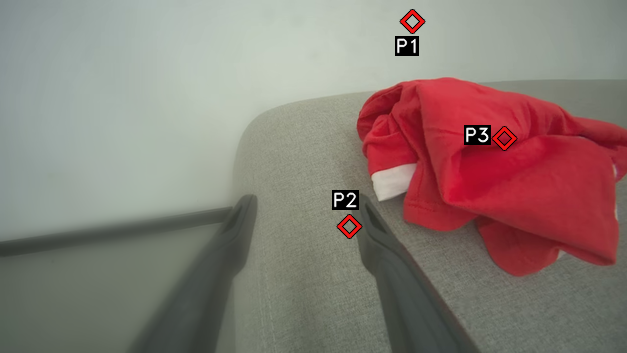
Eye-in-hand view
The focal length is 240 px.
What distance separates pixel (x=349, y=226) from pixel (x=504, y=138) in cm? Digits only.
10.5
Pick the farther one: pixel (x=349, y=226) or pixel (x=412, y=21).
pixel (x=412, y=21)
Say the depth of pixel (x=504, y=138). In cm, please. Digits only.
12.0
